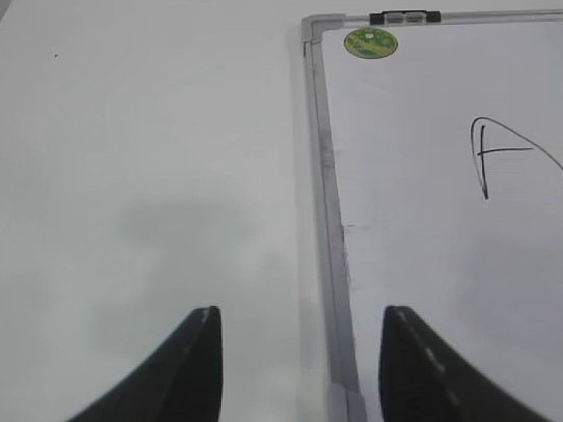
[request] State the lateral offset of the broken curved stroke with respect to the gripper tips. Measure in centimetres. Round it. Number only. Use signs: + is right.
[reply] 15
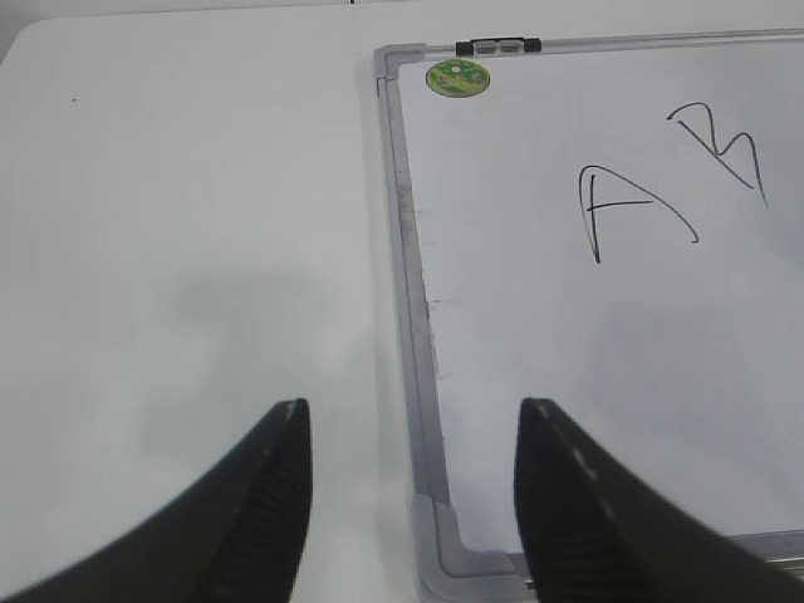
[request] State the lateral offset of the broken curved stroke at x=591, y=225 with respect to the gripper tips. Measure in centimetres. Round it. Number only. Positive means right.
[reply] 13
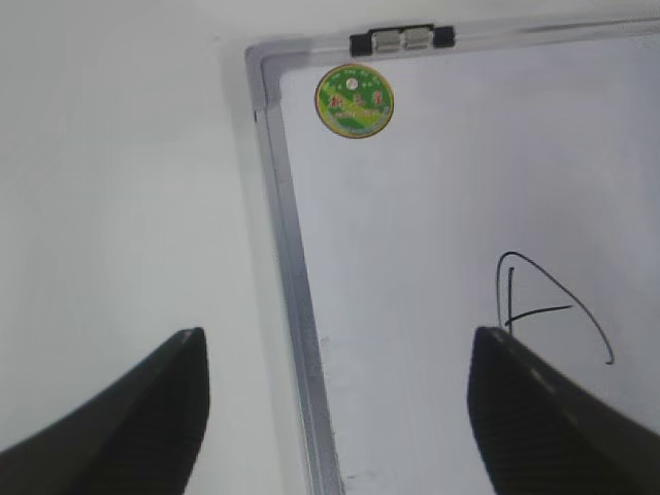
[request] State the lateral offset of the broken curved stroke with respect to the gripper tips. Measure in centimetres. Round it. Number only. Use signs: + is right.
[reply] 12
